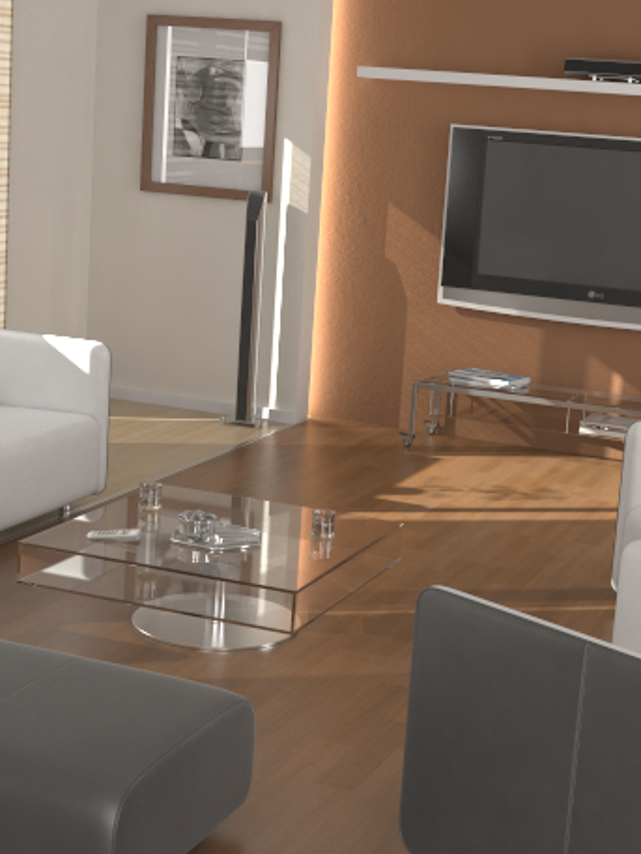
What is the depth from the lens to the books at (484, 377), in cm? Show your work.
Edge pixels: (447, 372), (528, 385)
Real size across the view ≈ 39.7 cm
Size in the image = sqrt((528 - 447)^2 + (385 - 372)^2) = 82 px
Focal length ≈ 1660 px
Distance from the camera = focal length * real size / size in the image = 1660 * 39.7 / 82 = 803.7 cm
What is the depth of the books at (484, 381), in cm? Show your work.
Edge pixels: (448, 374), (529, 385)
Real size across the view ≈ 39.7 cm
Size in the image = sqrt((529 - 448)^2 + (385 - 374)^2) = 82 px
Distance from the camera = focal length * real size / size in the image = 1660 * 39.7 / 82 = 803.7 cm
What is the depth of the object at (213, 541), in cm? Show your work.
Edge pixels: (171, 538), (260, 534)
Real size across the view ≈ 27.3 cm
Size in the image = sqrt((260 - 171)^2 + (538 - 534)^2) = 89 px
Distance from the camera = focal length * real size / size in the image = 1660 * 27.3 / 89 = 509.2 cm
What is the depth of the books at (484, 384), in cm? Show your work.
Edge pixels: (449, 379), (528, 386)
Real size across the view ≈ 38.7 cm
Size in the image = sqrt((528 - 449)^2 + (386 - 379)^2) = 79 px
Distance from the camera = focal length * real size / size in the image = 1660 * 38.7 / 79 = 813.2 cm
